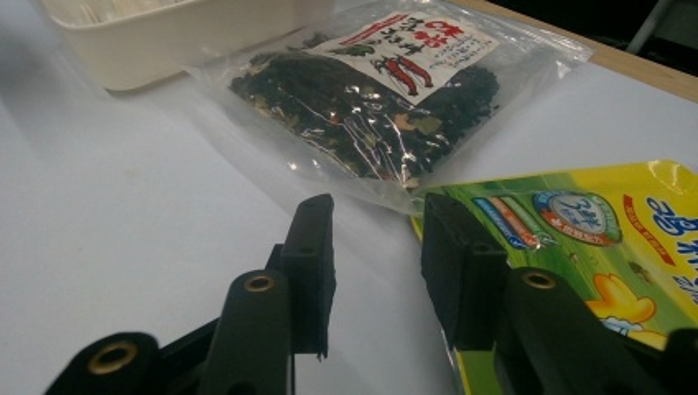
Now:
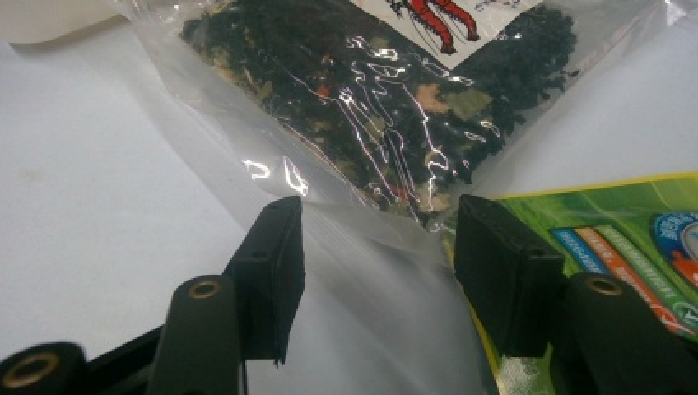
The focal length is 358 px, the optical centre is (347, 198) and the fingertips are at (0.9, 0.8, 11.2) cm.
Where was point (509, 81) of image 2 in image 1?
[453, 111]
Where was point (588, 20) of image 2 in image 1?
[505, 74]
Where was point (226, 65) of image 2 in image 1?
[265, 105]
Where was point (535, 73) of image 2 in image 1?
[470, 106]
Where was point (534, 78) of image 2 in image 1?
[469, 109]
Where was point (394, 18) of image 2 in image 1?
[377, 74]
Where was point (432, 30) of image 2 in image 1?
[402, 81]
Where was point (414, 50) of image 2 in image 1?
[391, 93]
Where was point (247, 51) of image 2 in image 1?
[280, 97]
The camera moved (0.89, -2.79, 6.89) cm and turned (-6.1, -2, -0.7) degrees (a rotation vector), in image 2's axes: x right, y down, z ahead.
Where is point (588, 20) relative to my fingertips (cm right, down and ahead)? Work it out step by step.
In image 1: (505, 74)
Lens distortion: small
Corrected for the turn = (505, 74) rotated by (6.1, 2, 0.7) degrees = (530, 29)
Shift in x = 530 − 588 = -58 px
Pixels from centre = 530 − 347 = 183 px
Depth = (focal length × move right − pixels from centre × move ahead) ÷ shift = (358 × 0.89 − 183 × 6.89) ÷ (-58) = (318.62 − 1260.87) ÷ (-58) = -942.25 ÷ (-58) = 16.2 cm
Right of the camera = (x − centre x) × depth ÷ focal length = (588 − 347) × 16.2 ÷ 358 = 10.9 cm
Down from the camera = (y − centre y) × depth ÷ focal length = (20 − 198) × 16.2 ÷ 358 = -8.1 cm
Offset = (right, down, depth) − fingertips = (10.9, -8.1, 16.2) − (0.9, 0.8, 11.2) = (10.0, -8.9, 5.0) cm
Is that point where the fingertips would close? no
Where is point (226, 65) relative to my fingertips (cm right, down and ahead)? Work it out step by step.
In image 1: (265, 105)
Lens distortion: small
Corrected for the turn = (265, 105) rotated by (6.1, 2, 0.7) degrees = (277, 63)
Shift in x = 277 − 226 = 51 px
Pixels from centre = 277 − 347 = -70 px
Depth = (focal length × move right − pixels from centre × move ahead) ÷ shift = (358 × 0.89 − (-70) × 6.89) ÷ 51 = (318.62 − (-482.3)) ÷ 51 = 800.92 ÷ 51 = 15.7 cm
Right of the camera = (x − centre x) × depth ÷ focal length = (226 − 347) × 15.7 ÷ 358 = -5.3 cm
Down from the camera = (y − centre y) × depth ÷ focal length = (65 − 198) × 15.7 ÷ 358 = -5.8 cm
Offset = (right, down, depth) − fingertips = (-5.3, -5.8, 15.7) − (0.9, 0.8, 11.2) = (-6.2, -6.6, 4.5) cm
Is that point where the fingertips would close? no
